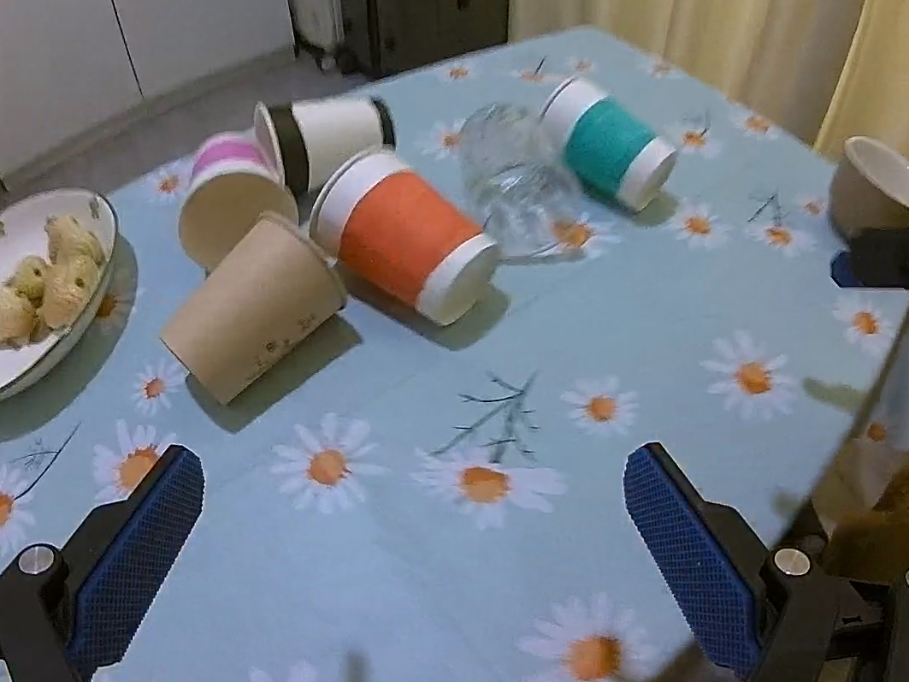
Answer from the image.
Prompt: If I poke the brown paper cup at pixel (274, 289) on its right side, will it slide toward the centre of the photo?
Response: No.

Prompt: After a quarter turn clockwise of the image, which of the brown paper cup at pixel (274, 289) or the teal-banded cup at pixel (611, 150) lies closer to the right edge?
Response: The teal-banded cup.

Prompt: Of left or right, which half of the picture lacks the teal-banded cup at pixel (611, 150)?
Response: Left.

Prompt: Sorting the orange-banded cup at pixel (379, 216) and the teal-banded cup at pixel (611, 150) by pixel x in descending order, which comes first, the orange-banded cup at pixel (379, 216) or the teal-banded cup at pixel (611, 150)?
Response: The teal-banded cup.

